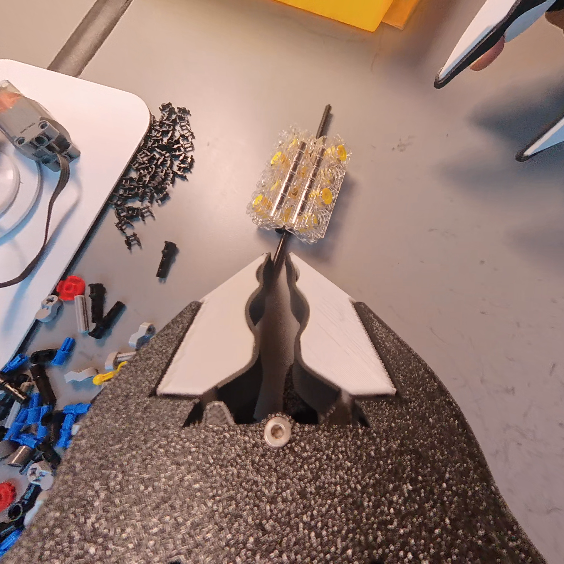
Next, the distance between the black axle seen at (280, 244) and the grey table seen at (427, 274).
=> ~0.096 m
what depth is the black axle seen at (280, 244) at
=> 0.155 m.
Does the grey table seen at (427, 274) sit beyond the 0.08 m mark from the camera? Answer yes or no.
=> yes
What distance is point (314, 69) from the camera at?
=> It's 0.192 m away.
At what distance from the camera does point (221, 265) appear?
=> It's roughly 0.156 m from the lens.
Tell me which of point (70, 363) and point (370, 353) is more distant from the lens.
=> Point (70, 363) is further away.
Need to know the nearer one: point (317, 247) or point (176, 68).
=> Point (317, 247) is nearer.
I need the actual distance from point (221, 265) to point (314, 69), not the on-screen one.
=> They're about 0.179 m apart.
